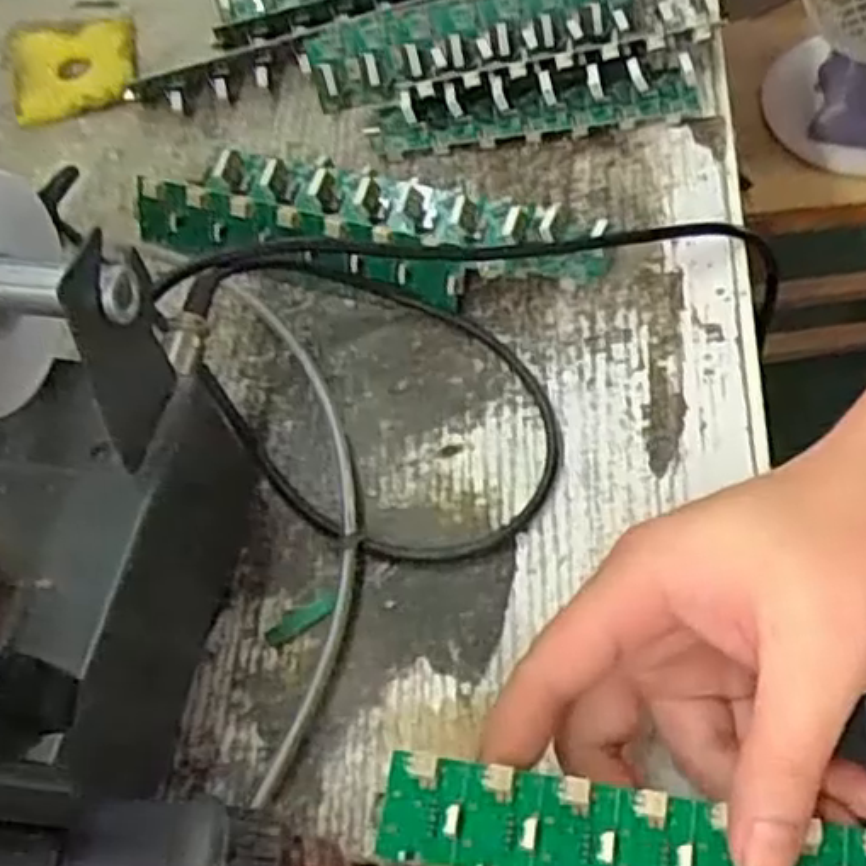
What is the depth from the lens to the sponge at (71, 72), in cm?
47.6
